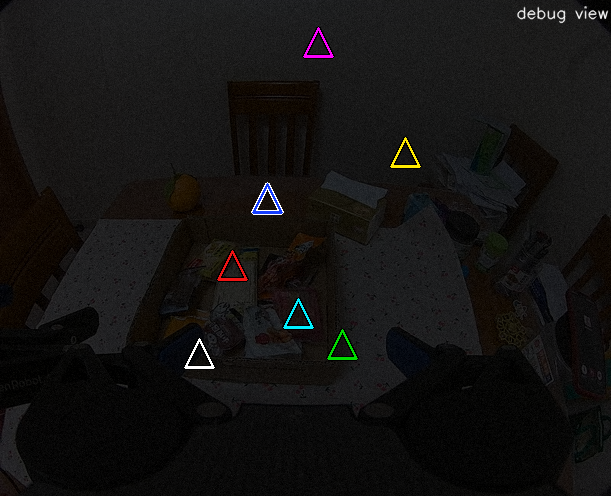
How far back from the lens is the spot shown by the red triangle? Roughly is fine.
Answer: 45 cm.
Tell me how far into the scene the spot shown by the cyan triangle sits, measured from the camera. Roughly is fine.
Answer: 37 cm.
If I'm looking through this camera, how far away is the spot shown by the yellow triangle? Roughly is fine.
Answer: 126 cm.
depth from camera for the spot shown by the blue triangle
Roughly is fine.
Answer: 63 cm.
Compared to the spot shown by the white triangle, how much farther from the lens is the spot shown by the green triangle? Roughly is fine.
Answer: 26 cm.
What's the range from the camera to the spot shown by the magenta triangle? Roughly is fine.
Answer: 91 cm.
